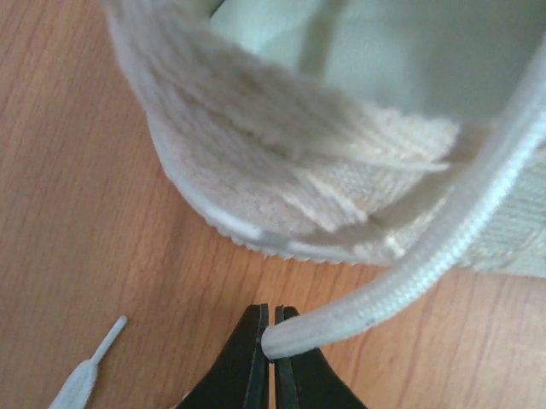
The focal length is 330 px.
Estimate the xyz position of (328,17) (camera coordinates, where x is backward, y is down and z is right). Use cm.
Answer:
(-11.5, -6.6, 2.1)

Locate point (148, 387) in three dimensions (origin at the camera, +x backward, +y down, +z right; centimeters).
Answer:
(-11.4, 6.2, -4.2)

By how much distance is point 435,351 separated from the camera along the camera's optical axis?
0.347 feet

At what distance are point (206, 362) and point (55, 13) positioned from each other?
5.55 inches

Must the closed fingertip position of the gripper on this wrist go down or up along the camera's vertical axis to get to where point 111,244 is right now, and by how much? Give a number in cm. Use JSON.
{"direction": "up", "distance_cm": 2.1}

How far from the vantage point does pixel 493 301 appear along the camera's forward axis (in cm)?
10.5

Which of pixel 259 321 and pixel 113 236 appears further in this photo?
pixel 113 236

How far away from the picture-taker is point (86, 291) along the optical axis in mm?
118

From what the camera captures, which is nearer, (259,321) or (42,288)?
(259,321)

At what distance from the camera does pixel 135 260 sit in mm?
117

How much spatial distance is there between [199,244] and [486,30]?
0.121 metres

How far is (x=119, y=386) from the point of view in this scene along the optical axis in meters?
0.115

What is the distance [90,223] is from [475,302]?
13.4 cm

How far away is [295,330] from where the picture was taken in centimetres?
7.4

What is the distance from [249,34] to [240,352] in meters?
0.102

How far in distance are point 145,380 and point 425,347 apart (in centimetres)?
9.4

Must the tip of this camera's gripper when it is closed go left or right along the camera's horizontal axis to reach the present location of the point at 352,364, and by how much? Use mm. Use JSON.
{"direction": "right", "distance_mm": 26}

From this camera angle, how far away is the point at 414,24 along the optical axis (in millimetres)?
113

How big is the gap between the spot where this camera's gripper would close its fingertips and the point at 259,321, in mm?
16

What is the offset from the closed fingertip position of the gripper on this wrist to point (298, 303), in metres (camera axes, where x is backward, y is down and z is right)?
(-0.016, -0.002, 0.009)

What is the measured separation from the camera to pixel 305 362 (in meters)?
0.063

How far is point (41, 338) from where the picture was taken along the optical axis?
4.66 inches

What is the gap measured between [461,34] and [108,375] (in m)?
0.168

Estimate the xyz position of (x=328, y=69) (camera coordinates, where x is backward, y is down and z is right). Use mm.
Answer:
(-115, -47, 20)
